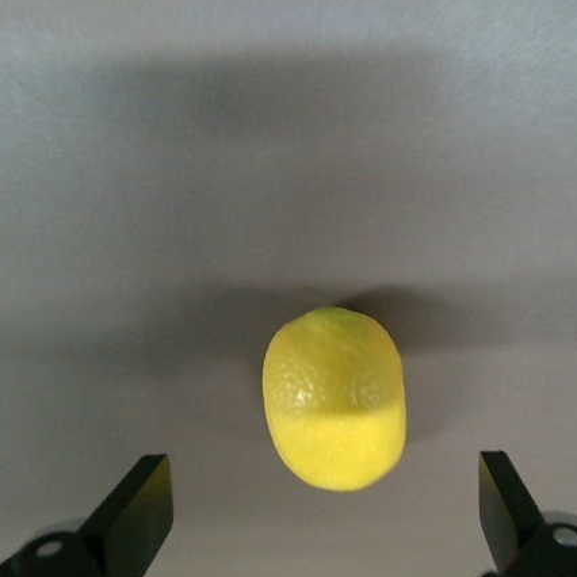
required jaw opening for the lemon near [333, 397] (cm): 6
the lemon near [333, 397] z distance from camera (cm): 21
